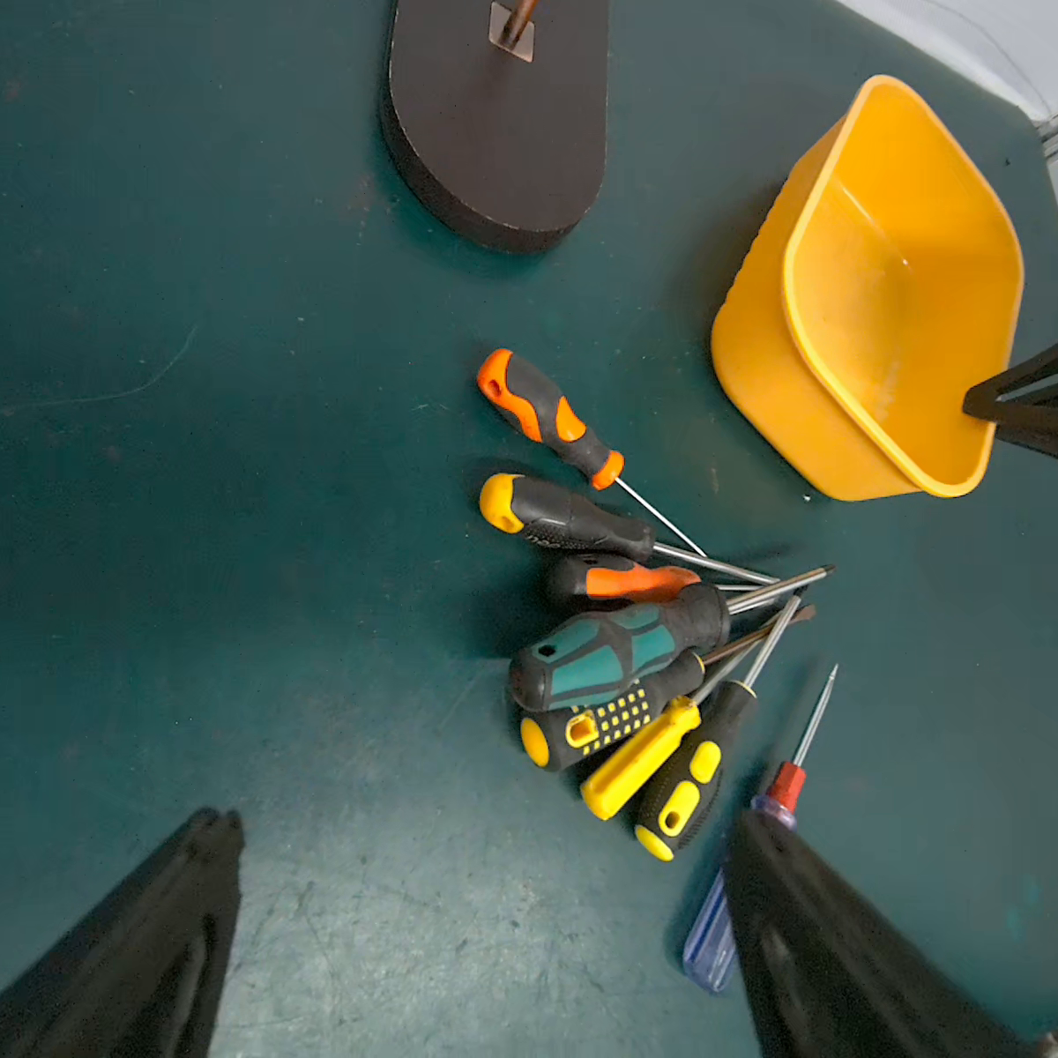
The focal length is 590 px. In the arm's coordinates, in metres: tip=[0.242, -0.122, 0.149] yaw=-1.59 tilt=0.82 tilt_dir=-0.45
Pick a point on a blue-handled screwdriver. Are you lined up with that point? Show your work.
Blue-handled screwdriver: pixel (711, 934)
Spot straight below the gripper: (334, 756)
Error right in the image ~ 0.172 m
Error up in the image ~ -0.080 m
Image right, in the arm's axes = (cos(yaw), sin(yaw)) = (cos(-1.59), sin(-1.59)) = (-0.019, -1.000)
Image up, in the arm's axes = (-sin(yaw), cos(yaw)) = (1.000, -0.019)
Move = error right * image right + error up * image up = 0.172 * (-0.019, -1.000) + (-0.080) * (1.000, -0.019) = (-0.083, -0.170) m
New position = tip + move = (0.242, -0.122) + (-0.083, -0.170) = (0.159, -0.292) m
Length of the move = sqrt((-0.083)**2 + (-0.170)**2) = 0.189 m
Lined up (within 0.02 m)? 0.189 >= 0.02, so no
